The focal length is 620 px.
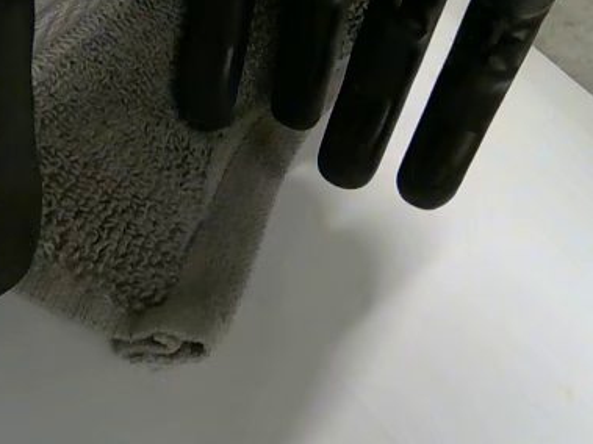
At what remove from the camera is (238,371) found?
0.13 metres

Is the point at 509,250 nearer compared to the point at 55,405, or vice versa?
the point at 55,405

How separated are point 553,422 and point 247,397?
96mm

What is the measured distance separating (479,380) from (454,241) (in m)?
0.05

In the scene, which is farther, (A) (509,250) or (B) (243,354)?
(A) (509,250)

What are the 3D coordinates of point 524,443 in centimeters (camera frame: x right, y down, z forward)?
(5.9, 5.8, 16.6)

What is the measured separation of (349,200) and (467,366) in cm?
5.9

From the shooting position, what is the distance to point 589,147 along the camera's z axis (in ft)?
1.37

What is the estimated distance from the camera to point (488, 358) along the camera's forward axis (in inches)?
7.13

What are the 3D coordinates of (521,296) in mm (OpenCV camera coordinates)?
(72, 24, 209)

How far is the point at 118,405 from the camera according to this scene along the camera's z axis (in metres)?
0.11

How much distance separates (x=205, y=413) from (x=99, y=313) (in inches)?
1.17

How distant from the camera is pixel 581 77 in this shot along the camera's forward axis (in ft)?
1.95

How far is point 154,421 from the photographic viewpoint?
116 millimetres

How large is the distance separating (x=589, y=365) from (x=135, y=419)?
0.15m

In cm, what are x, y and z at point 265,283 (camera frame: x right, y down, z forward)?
(-0.8, 1.5, 15.3)

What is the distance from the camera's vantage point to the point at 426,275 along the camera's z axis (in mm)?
190

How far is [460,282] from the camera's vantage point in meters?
0.20

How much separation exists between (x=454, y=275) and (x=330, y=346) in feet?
0.20

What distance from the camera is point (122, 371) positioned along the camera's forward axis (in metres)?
0.12
